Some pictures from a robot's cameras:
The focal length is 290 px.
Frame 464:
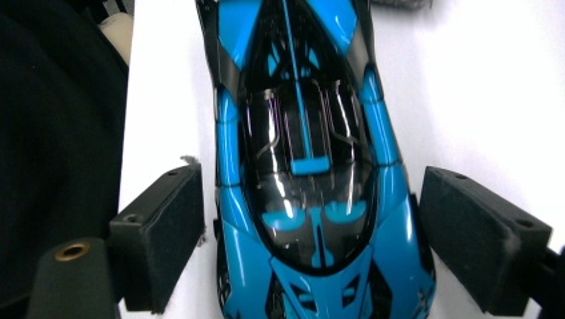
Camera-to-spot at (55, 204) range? 7.5in
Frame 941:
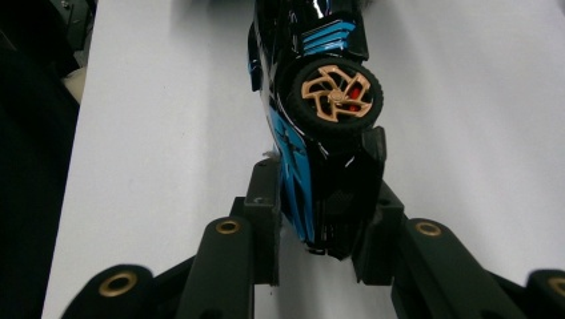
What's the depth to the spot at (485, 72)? 6.0in
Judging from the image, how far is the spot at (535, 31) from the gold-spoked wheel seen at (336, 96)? 7.2in
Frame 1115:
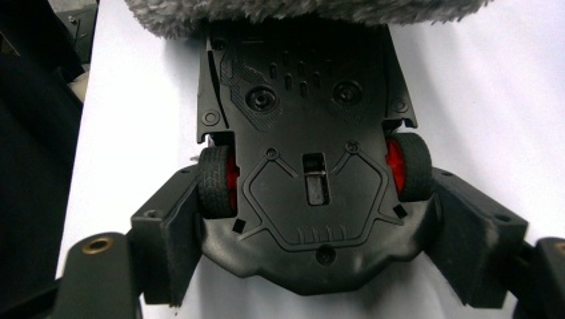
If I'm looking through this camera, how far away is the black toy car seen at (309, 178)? 3.0in
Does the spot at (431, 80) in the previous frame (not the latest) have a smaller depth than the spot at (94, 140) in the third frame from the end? Yes
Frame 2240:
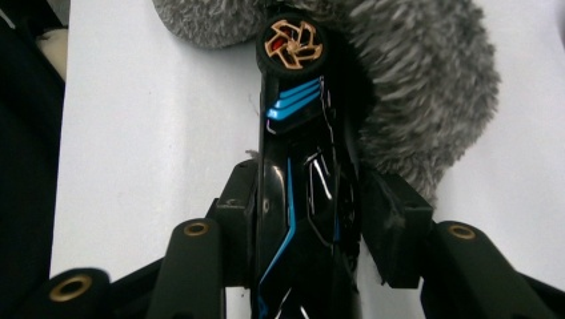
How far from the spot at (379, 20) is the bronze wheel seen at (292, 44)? 0.9in
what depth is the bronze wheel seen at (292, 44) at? 2.9in
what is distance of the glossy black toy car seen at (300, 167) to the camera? 2.9in
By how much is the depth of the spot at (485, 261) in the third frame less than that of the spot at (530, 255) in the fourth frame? 3.0in
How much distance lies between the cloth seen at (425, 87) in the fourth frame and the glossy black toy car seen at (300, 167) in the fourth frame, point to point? 1.4in
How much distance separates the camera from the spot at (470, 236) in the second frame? 4.6in
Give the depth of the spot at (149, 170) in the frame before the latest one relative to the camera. 4.6in
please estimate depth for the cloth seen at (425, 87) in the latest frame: 2.6in
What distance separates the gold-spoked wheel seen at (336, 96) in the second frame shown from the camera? 2.2in
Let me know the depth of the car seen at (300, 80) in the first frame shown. 3.4in
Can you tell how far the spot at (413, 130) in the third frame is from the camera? 4.7in
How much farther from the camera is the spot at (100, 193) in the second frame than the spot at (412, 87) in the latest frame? 2.4in
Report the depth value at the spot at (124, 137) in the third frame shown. 4.9in
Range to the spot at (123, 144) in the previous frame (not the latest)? 4.9in
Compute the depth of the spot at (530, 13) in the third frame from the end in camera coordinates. 6.7in
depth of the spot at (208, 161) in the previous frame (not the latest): 3.0in
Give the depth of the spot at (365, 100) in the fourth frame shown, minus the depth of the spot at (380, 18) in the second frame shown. -3.7in
